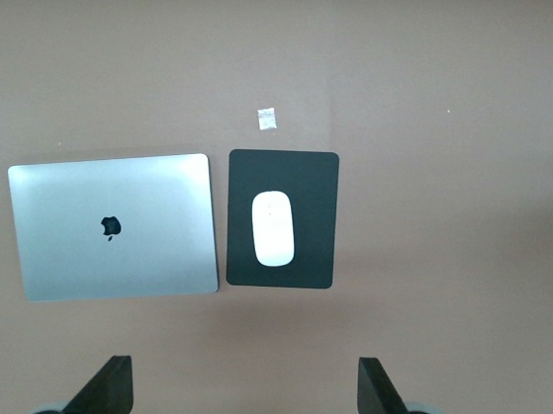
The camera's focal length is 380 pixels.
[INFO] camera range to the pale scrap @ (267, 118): 57 cm.
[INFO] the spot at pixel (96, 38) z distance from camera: 56 cm.
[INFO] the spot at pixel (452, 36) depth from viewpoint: 55 cm.
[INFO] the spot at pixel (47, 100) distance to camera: 57 cm.
